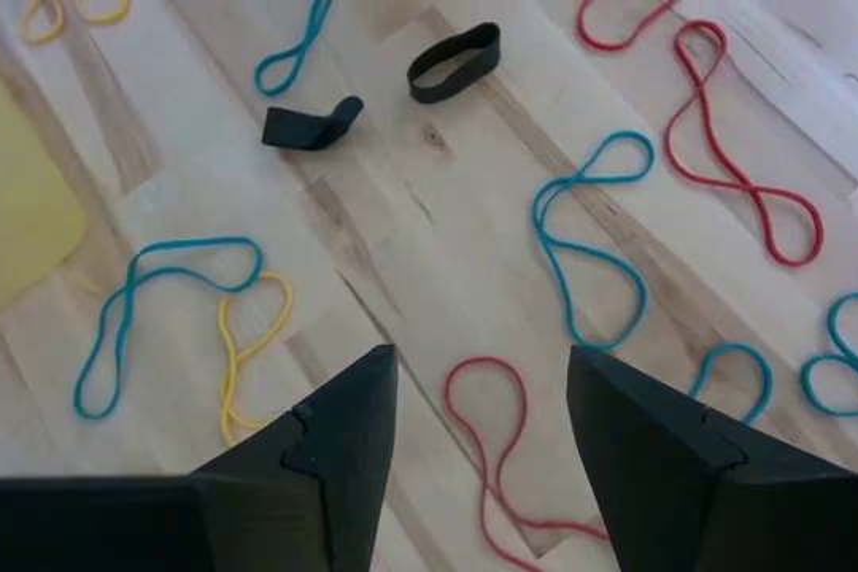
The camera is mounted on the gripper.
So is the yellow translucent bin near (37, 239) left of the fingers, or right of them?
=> Left.
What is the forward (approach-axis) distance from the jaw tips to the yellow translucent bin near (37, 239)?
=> About 17.3cm, forward only.
